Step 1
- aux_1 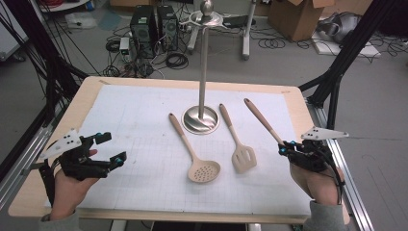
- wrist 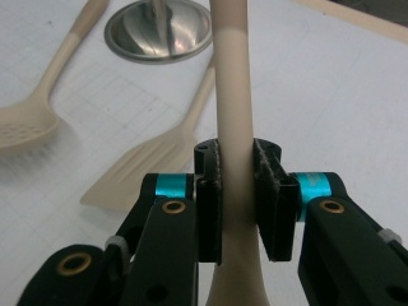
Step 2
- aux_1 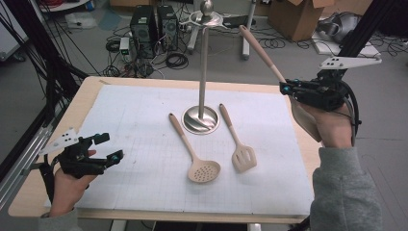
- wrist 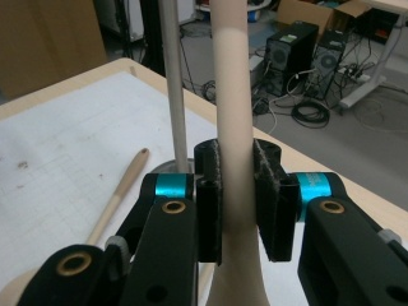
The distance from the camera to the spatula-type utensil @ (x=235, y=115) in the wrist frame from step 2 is 102 millimetres.
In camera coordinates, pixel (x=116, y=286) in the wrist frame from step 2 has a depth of 61 millimetres.
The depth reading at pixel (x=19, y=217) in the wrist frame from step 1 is 230 millimetres.
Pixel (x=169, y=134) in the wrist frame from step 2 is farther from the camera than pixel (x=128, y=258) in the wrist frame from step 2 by 509 millimetres.
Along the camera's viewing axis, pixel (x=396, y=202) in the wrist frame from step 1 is 233 millimetres out.
